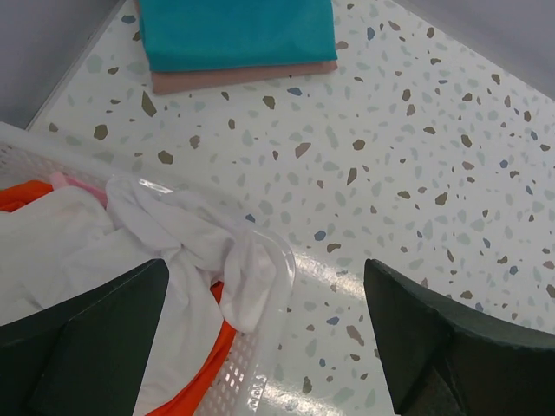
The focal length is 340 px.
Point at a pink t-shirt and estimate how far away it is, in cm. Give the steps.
Location: (243, 76)
Edges: (153, 83), (329, 72)
Span in pixels = √((329 - 153)² + (83 - 72)²) = 176 px
Real span ≈ 22.7 cm
Distance = focal length × real span / span in pixels = 340 × 22.7 / 176 = 43.9 cm
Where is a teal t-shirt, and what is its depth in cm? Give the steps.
Location: (234, 30)
Edges: (141, 35), (333, 35)
Span in pixels = 333 - 141 = 192 px
Real span ≈ 21.5 cm
Distance = focal length × real span / span in pixels = 340 × 21.5 / 192 = 38.1 cm
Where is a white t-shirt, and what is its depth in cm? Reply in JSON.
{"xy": [173, 234], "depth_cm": 26.2}
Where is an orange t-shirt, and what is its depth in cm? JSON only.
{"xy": [22, 195], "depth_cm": 30.1}
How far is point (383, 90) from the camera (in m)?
0.475
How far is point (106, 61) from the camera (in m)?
0.395
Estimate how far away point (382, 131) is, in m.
0.464
